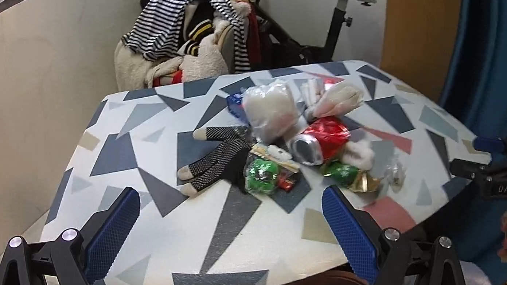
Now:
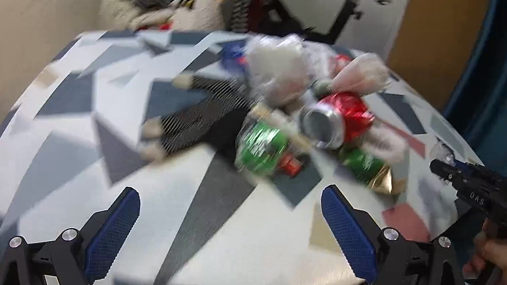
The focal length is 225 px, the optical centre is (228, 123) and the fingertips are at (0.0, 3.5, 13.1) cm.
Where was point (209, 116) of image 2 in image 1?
[223, 158]
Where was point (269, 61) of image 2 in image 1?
[261, 107]
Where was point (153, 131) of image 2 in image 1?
[186, 174]
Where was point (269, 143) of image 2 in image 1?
[264, 172]
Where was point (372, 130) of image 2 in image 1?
[348, 145]
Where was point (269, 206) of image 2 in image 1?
[271, 215]
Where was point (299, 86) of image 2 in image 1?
[288, 120]
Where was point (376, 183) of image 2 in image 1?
[356, 185]
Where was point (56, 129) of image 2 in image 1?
[111, 184]
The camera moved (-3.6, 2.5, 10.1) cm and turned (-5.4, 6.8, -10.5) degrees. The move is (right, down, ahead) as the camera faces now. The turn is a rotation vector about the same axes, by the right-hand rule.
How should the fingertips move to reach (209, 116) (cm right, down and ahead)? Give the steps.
Same point in image 1: (223, 158)
Lens distortion: small
With the camera's turn undone = (223, 158) rotated by (5.4, -6.8, 10.5) degrees = (192, 133)
Shift in x = 192 - 209 = -17 px
Pixels from centre = 192 - 228 = -36 px
Depth = (focal length · move right - pixels from centre · move ahead) / shift = (225 · (-3.6) - (-36) · 10.1) / (-17) = (-810 - (-363.6)) / (-17) = -446.4 / (-17) = 26.3 cm
Right of the camera = (x - centre x) · depth / focal length = (209 - 228) · 26.3 / 225 = -2.2 cm
Down from the camera = (y - centre y) · depth / focal length = (116 - 123) · 26.3 / 225 = -0.8 cm
Offset = (right, down, depth) - fingertips = (-2.2, -0.8, 26.3) - (0.0, 3.5, 13.1) = (-2.2, -4.3, 13.2) cm
Between the fingers? no
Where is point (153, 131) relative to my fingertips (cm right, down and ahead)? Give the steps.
Same point in image 1: (186, 174)
Lens distortion: too large to triangulate
Depth by eye ≈ 25.4 cm
Right of the camera ≈ -8.9 cm
Down from the camera ≈ 0.9 cm
Offset = (right, down, depth) - fingertips = (-8.9, 0.9, 25.4) - (0.0, 3.5, 13.1) = (-8.9, -2.6, 12.3) cm
Between the fingers? no
